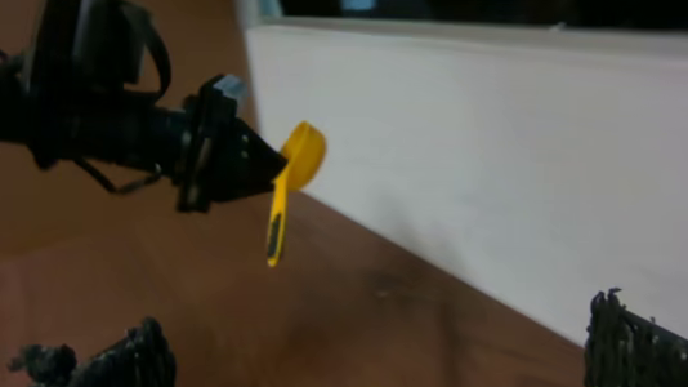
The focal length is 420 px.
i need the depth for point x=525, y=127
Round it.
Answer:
approx. 20 inches
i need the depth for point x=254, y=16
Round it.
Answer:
approx. 37 inches
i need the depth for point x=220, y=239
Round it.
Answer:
approx. 33 inches
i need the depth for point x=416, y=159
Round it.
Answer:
approx. 26 inches
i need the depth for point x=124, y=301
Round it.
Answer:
approx. 27 inches
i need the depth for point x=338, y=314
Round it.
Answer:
approx. 25 inches
